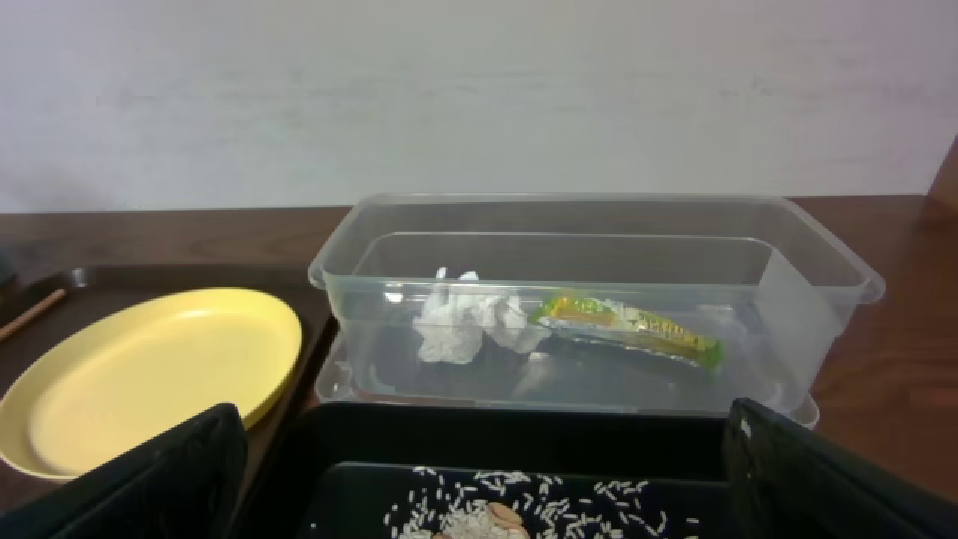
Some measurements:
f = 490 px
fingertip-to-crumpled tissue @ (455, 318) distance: 19.1 centimetres
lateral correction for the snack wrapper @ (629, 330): right
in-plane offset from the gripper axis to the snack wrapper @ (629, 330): right by 8.9 centimetres, then down by 7.9 centimetres
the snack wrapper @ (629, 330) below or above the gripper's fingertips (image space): above
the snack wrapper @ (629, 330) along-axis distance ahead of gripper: 17.1 centimetres
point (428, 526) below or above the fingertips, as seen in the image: below
